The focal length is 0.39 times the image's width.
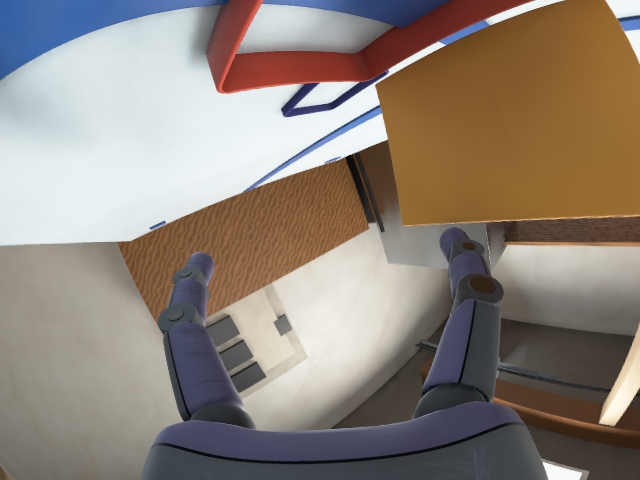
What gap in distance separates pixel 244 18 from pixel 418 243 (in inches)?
77.69

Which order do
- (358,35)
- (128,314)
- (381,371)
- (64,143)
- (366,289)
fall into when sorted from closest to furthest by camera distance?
(64,143)
(358,35)
(128,314)
(366,289)
(381,371)

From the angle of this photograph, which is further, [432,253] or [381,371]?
[381,371]

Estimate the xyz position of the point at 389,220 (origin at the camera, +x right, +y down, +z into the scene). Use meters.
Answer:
(0.576, -0.162, 2.026)

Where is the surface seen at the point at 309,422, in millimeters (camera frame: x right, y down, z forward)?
(-119, 2074, 2336)

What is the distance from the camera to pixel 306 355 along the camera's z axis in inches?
88.87

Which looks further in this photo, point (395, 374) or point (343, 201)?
point (395, 374)

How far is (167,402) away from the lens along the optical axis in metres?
1.59

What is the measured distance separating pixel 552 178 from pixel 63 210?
0.43m

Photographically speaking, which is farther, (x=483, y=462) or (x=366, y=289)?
(x=366, y=289)

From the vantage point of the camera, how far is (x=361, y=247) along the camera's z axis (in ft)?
8.78

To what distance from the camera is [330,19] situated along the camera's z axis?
0.367ft

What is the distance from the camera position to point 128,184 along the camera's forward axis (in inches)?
9.99

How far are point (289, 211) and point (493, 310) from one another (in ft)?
5.99

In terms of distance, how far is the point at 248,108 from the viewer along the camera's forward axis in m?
0.22

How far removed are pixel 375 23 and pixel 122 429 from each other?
2890mm

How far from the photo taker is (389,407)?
251.6 centimetres

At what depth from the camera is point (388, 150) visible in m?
1.72

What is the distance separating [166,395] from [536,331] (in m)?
4.39

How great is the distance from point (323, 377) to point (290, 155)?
247.5 cm

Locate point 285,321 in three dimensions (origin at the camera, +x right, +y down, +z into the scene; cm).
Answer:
(-30.5, 71.9, 212.7)

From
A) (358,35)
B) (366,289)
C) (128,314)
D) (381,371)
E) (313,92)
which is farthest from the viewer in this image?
(381,371)

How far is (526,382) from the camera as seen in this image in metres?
1.85
